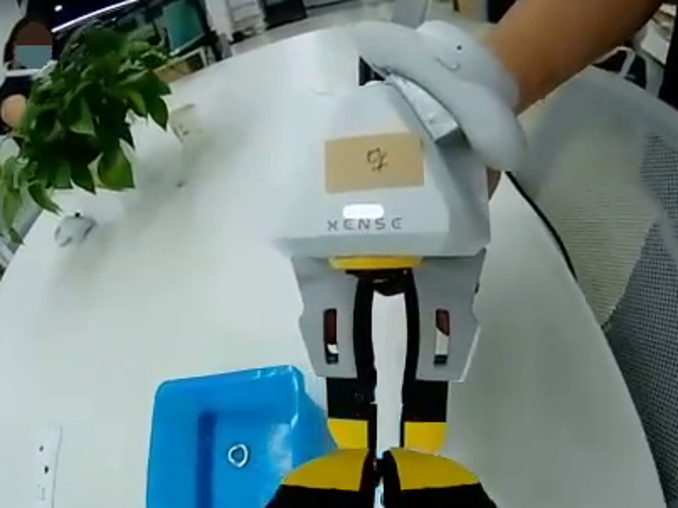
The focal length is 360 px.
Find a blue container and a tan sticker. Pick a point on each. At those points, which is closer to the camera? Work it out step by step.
Blue container: pixel (233, 431), depth: about 25.1 cm
Tan sticker: pixel (382, 160), depth: about 8.7 cm
Depths: 8.7 < 25.1
Closer: tan sticker
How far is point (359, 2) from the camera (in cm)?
454.7
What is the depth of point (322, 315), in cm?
16.7
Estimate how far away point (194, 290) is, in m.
0.36
